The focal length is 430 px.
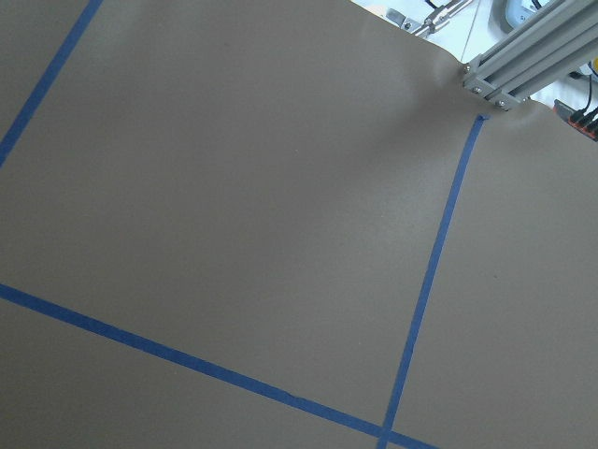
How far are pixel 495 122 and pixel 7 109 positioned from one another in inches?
19.12

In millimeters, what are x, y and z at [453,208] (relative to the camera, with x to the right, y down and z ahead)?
(163, -20, 461)

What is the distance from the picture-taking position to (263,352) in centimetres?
38.4

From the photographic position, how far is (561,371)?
46.3 centimetres

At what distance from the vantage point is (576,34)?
374 mm

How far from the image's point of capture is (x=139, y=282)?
14.44 inches

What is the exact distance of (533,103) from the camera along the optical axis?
51.0 centimetres

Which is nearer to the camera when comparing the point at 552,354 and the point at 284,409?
the point at 284,409

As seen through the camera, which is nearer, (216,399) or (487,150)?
(216,399)

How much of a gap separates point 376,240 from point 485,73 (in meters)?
0.214

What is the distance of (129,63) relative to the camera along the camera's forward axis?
1.297ft

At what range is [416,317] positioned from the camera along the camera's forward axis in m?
0.429

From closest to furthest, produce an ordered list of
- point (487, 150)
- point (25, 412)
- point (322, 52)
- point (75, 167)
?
point (25, 412), point (75, 167), point (322, 52), point (487, 150)

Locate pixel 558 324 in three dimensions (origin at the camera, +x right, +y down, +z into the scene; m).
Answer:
(0.282, 0.106, 0.472)

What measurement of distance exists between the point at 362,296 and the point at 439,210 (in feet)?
0.419

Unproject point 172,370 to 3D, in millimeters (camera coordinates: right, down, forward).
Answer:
(-106, 120, 362)

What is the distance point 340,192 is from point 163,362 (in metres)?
0.224

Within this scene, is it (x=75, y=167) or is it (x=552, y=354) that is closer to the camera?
(x=75, y=167)

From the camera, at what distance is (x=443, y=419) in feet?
1.373

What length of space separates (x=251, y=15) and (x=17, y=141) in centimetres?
24.6

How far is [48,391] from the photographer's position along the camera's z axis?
33.6cm

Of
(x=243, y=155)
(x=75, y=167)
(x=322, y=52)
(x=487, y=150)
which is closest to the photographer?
(x=75, y=167)

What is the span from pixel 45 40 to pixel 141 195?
160 mm
